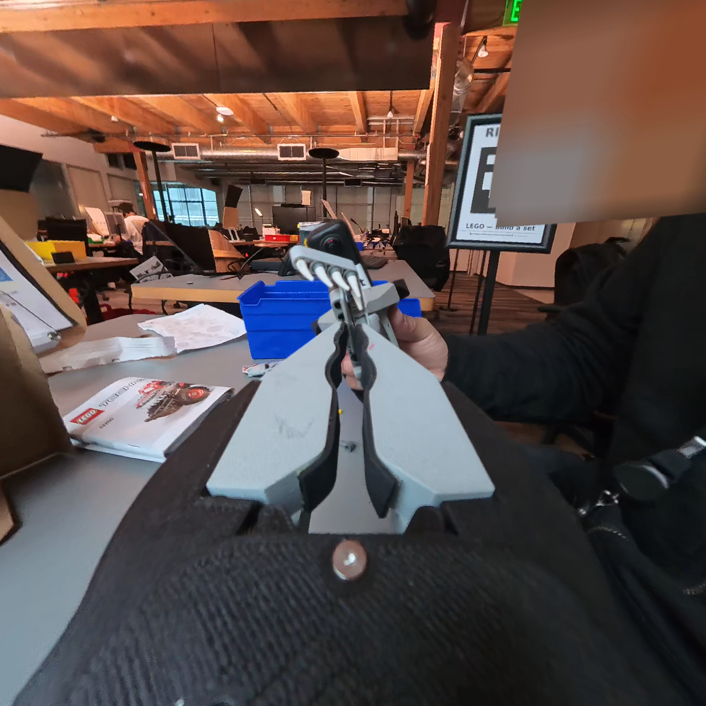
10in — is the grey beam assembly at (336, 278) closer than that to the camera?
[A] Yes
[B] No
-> A
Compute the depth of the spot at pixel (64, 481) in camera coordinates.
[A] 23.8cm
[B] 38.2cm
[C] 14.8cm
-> A
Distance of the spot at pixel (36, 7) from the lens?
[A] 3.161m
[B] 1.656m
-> A
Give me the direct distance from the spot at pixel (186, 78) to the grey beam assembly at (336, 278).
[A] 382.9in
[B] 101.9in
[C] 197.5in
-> C
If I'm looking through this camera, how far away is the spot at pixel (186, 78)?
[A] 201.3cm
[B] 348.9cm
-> B
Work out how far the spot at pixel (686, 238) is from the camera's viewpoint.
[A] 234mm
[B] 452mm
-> A
